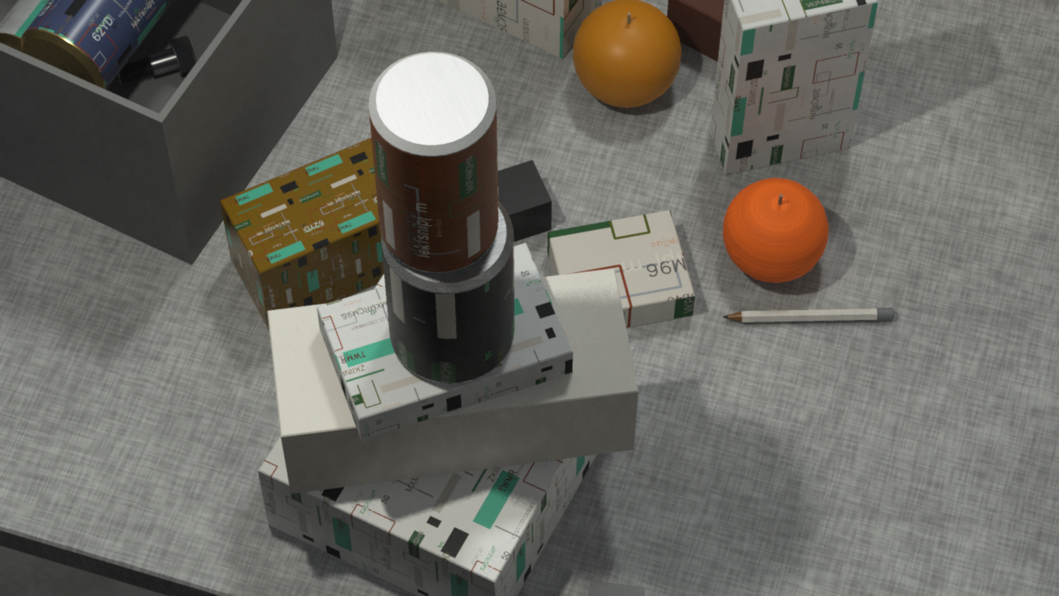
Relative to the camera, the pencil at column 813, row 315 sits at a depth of 5.6 feet.
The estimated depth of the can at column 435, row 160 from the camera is 4.3 feet.
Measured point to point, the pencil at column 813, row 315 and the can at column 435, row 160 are 1.6 feet apart.
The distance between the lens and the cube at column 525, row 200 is 5.7 feet.
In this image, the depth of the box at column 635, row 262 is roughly 5.6 feet.
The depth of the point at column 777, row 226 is 5.5 feet.
